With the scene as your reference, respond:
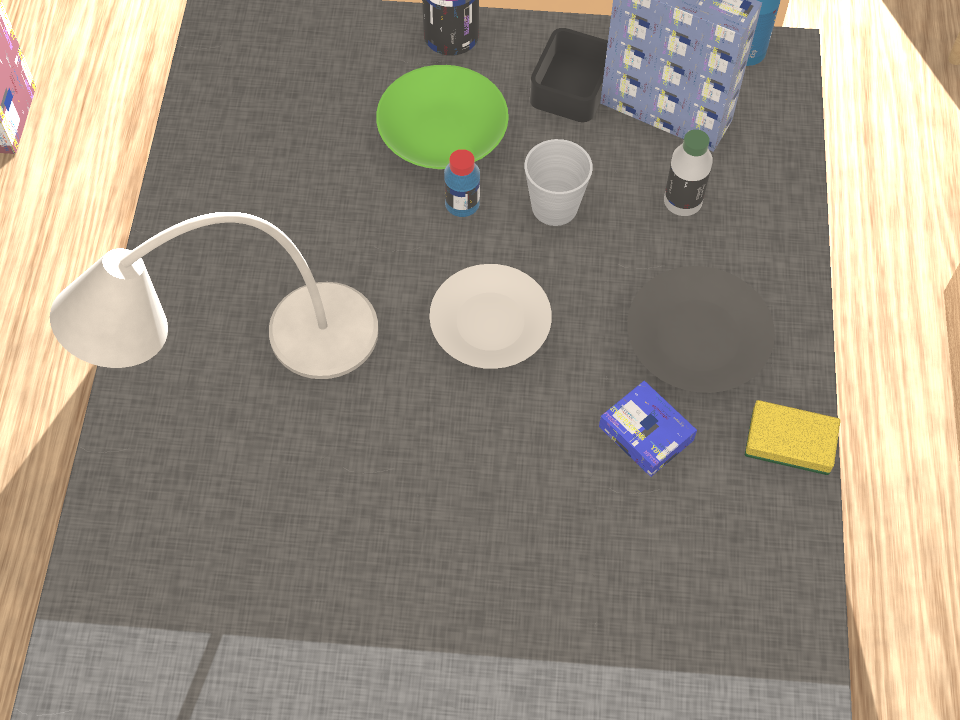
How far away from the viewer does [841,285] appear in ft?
8.103

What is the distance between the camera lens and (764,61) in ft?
6.178

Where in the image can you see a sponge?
[792,437]

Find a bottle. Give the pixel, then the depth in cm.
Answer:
[462, 184], 170.0 cm

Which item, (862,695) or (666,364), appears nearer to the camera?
(666,364)

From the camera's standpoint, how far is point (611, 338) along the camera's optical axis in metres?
1.672

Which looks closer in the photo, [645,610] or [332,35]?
[645,610]

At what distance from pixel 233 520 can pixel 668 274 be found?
588mm

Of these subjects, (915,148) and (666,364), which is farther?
(915,148)

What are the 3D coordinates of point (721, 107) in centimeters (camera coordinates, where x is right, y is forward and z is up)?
(29.7, 173.3, 31.0)

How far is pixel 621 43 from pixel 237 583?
795mm

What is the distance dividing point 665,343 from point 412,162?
38.9cm

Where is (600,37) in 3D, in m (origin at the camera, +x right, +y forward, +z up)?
(0.163, 1.902, 0.435)

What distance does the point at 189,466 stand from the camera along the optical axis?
5.207ft

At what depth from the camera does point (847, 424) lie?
2337mm

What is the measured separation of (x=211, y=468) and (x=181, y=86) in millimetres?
560

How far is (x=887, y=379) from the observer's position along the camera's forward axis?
7.804ft

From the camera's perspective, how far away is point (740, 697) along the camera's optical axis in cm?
146.3

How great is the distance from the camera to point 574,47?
6.134 ft
